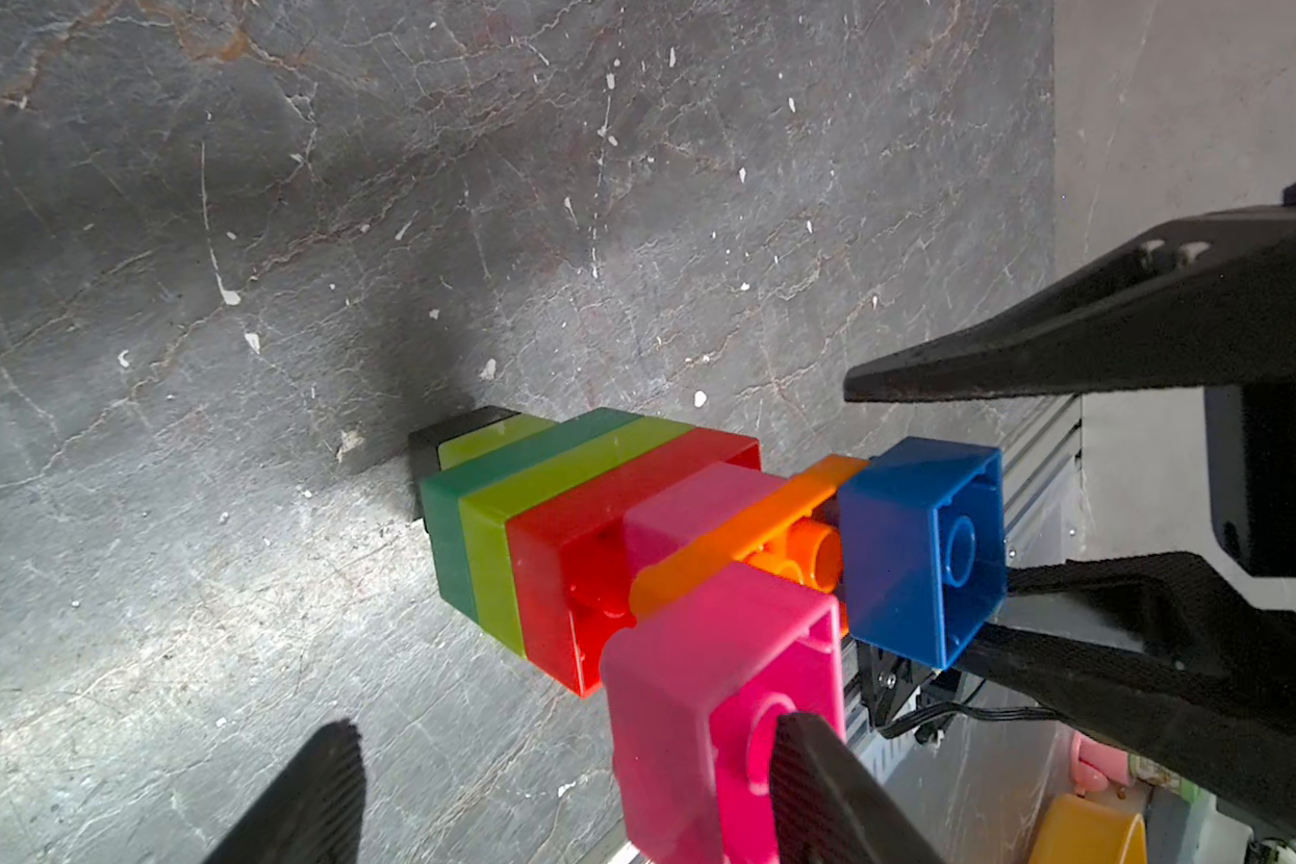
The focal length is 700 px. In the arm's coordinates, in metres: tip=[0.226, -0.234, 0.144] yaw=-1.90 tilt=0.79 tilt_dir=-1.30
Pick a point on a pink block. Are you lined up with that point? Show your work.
Pink block: pixel (734, 661)
Going straight down, the gripper lands at: (271, 547)
Gap right in the image ≈ 0.016 m
Gap up in the image ≈ 0.014 m (measured parallel to the ground, though from here the point appears below the landing spot)
Image right, in the arm's axes = (cos(yaw), sin(yaw)) = (cos(-1.90), sin(-1.90)) = (-0.323, -0.946)
Image up, in the arm's axes = (-sin(yaw), cos(yaw)) = (0.946, -0.323)
Move = gap right · image right + gap up · image up = 0.016 · (-0.323, -0.946) + 0.014 · (0.946, -0.323) = (0.008, -0.020) m
New position = tip + move = (0.226, -0.234) + (0.008, -0.020) = (0.234, -0.254) m
Length of the move = √(0.008² + (-0.020)²) = 0.022 m
Lined up (within 0.02 m)? 0.022 ≥ 0.02, so no
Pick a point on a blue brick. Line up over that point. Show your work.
Blue brick: pixel (921, 505)
Going straight down, the gripper lands at: (271, 547)
Gap right in the image ≈ 0.069 m
Gap up in the image ≈ 0.026 m
Image right, in the arm's axes = (cos(yaw), sin(yaw)) = (cos(-1.90), sin(-1.90)) = (-0.323, -0.946)
Image up, in the arm's axes = (-sin(yaw), cos(yaw)) = (0.946, -0.323)
Move = gap right · image right + gap up · image up = 0.069 · (-0.323, -0.946) + 0.026 · (0.946, -0.323) = (0.002, -0.074) m
New position = tip + move = (0.226, -0.234) + (0.002, -0.074) = (0.228, -0.308) m
Length of the move = √(0.002² + (-0.074)²) = 0.074 m
Lined up before moving (within 0.02 m)? 0.074 ≥ 0.02, so no
